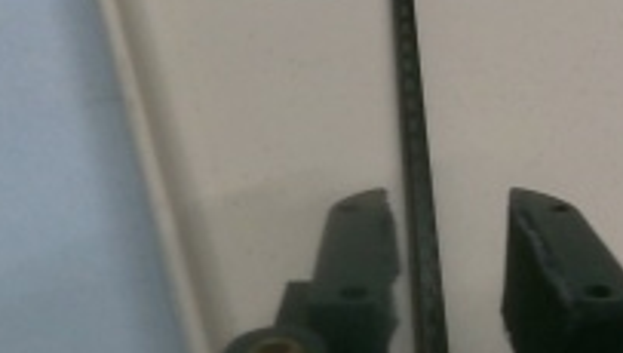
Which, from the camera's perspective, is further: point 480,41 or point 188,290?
point 480,41

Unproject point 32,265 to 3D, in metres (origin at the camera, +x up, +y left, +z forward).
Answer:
(-0.015, 0.047, 0.119)

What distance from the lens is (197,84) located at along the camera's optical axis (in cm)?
13.8

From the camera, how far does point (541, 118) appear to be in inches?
5.85

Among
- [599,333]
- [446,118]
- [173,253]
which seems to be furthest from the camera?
[446,118]

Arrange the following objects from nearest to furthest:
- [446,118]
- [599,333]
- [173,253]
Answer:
[599,333], [173,253], [446,118]

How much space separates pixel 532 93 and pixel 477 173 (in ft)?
0.090

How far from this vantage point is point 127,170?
129 mm

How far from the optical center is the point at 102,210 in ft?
0.411

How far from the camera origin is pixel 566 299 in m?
0.070

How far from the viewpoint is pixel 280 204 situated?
0.129 m

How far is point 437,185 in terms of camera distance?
13.6 centimetres

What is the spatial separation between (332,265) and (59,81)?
0.264 ft

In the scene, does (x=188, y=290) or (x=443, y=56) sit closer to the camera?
(x=188, y=290)

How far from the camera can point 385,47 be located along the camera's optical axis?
15.0 cm

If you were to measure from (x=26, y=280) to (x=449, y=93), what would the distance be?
9.2 cm

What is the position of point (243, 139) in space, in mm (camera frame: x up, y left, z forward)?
(7, 13, 134)

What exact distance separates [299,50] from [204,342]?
66 millimetres

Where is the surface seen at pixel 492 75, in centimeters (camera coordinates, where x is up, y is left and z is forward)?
(2.3, -4.2, 15.2)

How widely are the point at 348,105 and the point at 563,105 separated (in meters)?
0.052

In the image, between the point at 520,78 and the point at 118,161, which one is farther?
the point at 520,78

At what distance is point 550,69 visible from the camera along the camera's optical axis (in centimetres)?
15.5
